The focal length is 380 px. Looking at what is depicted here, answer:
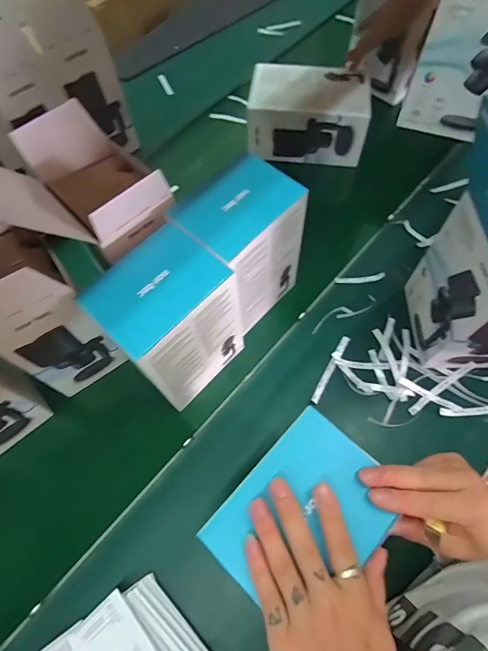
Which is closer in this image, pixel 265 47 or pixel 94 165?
pixel 94 165

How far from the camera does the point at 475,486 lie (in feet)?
1.033

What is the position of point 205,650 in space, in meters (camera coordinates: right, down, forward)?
(-0.047, 0.395, 0.462)

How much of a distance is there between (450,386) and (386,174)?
51.4 cm

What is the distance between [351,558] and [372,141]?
32.00 inches

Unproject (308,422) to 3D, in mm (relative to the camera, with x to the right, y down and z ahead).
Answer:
(59, 90, 351)

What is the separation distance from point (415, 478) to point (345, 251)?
31.97 inches

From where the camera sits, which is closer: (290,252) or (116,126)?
(290,252)

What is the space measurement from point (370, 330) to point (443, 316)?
130mm

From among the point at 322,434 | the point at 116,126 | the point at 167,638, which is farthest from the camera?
the point at 116,126

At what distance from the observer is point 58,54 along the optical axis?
0.618 m

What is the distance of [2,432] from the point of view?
21.77 inches

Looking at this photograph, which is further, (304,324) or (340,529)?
(304,324)

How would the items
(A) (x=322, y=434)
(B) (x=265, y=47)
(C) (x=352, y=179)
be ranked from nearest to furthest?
(A) (x=322, y=434)
(C) (x=352, y=179)
(B) (x=265, y=47)

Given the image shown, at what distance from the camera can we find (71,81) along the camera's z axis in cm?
65.6

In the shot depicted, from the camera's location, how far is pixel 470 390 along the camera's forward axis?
0.586 m

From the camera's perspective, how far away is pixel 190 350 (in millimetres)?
476

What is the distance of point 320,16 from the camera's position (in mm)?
1353

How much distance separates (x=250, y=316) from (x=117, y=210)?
258 mm

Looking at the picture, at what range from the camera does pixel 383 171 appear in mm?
860

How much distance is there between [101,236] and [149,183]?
84 millimetres

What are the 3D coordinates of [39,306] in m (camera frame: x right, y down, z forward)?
(-0.225, -0.021, 0.419)

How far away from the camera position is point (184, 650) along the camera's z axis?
457 mm
